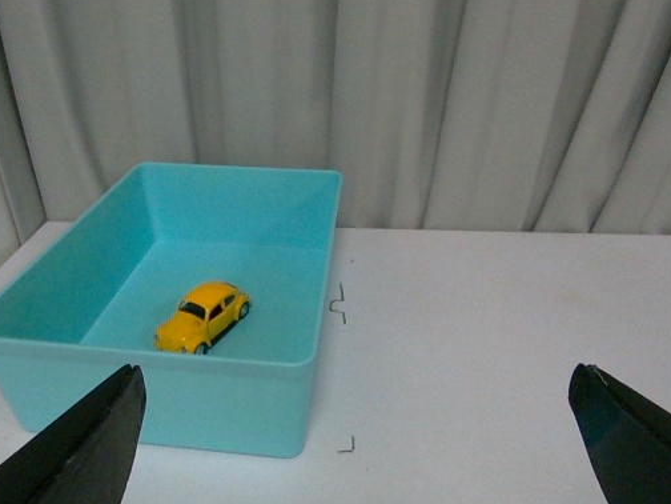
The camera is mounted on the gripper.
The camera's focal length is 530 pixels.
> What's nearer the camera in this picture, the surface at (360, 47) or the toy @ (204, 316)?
toy @ (204, 316)
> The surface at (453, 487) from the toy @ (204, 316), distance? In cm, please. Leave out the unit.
23
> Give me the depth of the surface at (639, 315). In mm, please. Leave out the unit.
574
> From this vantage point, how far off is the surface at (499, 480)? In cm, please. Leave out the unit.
38
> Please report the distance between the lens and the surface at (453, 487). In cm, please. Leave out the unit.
38
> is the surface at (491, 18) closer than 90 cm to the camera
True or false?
True
